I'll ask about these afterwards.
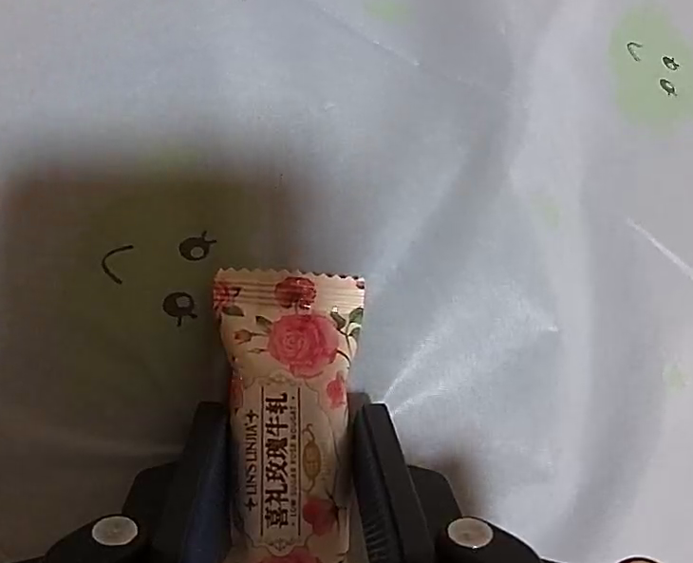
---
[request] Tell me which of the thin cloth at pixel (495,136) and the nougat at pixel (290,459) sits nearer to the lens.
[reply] Closer: the nougat
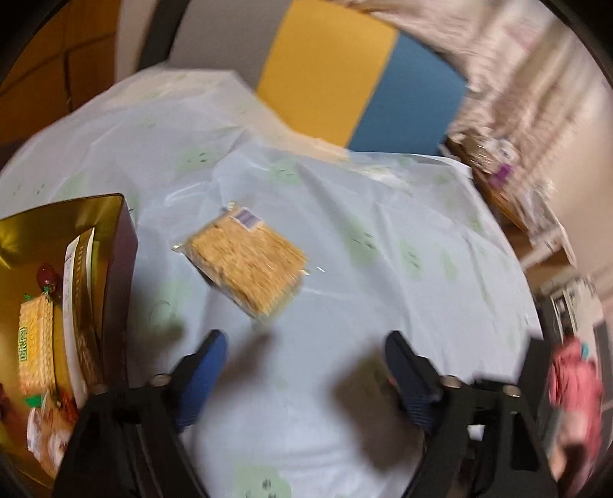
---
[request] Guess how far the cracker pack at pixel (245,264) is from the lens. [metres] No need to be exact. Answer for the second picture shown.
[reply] 0.20 m.
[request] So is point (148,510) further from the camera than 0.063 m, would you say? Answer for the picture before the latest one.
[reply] Yes
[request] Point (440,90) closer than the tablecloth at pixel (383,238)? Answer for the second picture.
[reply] No
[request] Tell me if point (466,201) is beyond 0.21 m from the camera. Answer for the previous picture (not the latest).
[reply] No
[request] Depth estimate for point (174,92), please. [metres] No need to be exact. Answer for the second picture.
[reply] Depth: 0.36 m.
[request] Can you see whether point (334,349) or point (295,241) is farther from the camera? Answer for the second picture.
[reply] Probably point (295,241).
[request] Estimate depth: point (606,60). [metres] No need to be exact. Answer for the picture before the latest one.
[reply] I'd estimate 0.18 m.
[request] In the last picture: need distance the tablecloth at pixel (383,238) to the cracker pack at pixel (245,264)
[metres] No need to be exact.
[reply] Around 0.20 m, point to point.
